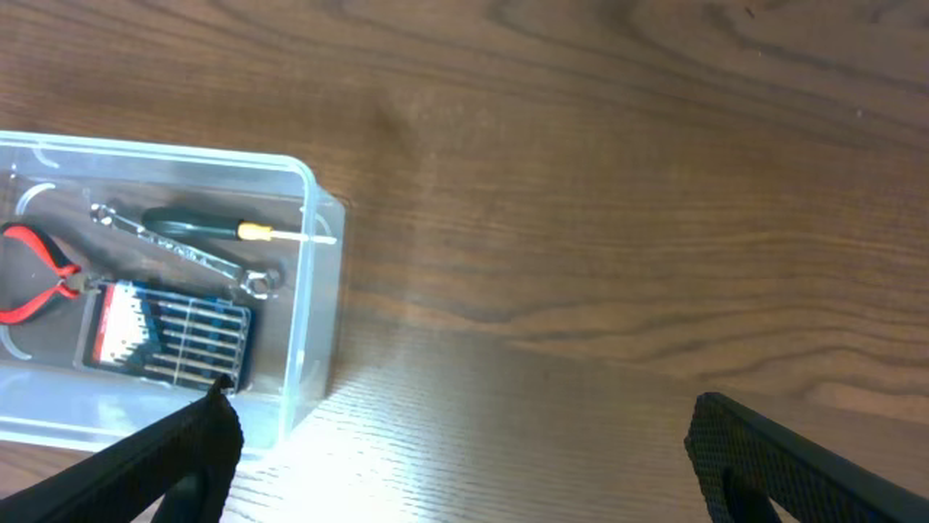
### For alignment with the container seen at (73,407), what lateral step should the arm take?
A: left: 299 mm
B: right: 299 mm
A

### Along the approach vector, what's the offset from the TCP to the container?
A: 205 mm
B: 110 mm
A

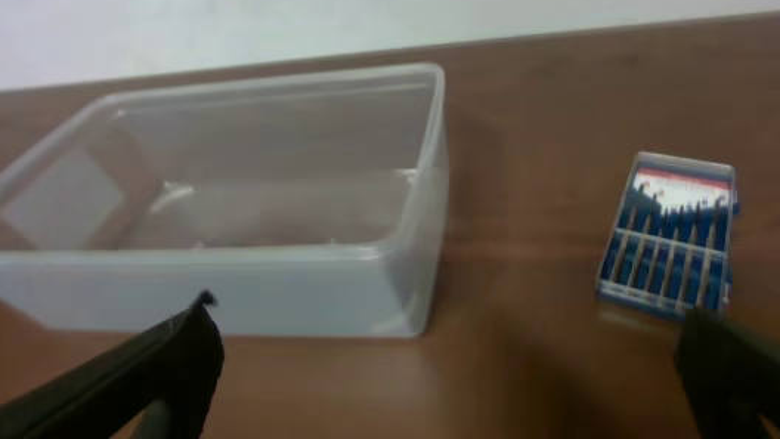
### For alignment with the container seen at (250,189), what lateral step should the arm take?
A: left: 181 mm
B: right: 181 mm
A

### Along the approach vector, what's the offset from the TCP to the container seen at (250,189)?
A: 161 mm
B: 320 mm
B

